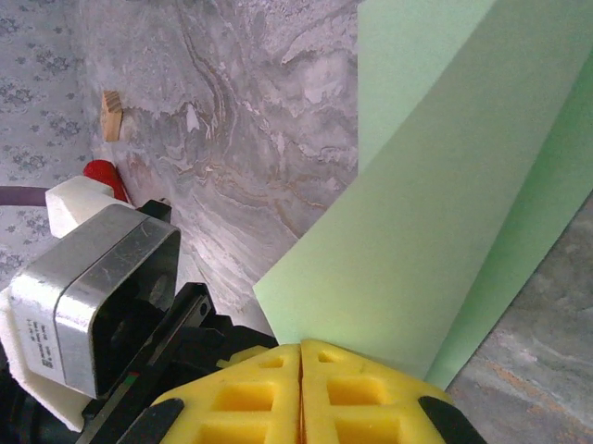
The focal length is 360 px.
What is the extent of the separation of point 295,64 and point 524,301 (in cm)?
11.3

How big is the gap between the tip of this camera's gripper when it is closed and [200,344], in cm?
6.6

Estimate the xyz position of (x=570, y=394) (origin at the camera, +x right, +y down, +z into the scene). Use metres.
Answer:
(0.062, 0.040, 0.082)

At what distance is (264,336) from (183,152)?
0.163 meters

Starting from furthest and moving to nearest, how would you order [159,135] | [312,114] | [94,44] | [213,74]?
[94,44], [159,135], [213,74], [312,114]

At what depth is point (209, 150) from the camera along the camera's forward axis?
8.72 inches

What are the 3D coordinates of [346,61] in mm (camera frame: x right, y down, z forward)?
(16, -53, 119)

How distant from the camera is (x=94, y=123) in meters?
0.557

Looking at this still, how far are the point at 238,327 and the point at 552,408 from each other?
0.358ft

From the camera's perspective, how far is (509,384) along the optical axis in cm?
9.3

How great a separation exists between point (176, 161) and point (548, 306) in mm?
255

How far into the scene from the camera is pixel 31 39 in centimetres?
62.4

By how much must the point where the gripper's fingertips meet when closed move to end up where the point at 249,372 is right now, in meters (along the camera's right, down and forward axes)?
(-0.011, -0.005, -0.020)

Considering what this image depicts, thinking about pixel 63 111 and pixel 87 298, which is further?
pixel 63 111

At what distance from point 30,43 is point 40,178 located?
0.233 metres

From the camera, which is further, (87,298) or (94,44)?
(94,44)

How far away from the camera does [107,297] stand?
0.084 m

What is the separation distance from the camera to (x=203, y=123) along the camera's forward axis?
0.733 feet

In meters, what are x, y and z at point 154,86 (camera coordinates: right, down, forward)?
(-0.116, -0.110, 0.290)

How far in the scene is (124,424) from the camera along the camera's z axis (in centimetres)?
11.7

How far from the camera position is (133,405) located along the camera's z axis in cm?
12.2

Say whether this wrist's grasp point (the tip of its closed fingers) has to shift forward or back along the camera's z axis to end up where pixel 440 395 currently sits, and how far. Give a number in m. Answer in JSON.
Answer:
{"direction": "back", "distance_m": 0.029}

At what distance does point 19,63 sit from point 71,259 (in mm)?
732

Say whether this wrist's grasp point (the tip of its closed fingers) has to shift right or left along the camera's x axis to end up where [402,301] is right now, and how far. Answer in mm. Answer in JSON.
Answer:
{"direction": "right", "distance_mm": 23}

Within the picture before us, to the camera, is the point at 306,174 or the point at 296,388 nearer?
the point at 296,388

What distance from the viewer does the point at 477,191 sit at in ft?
0.255

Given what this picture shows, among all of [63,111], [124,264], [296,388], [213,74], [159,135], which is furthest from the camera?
[63,111]
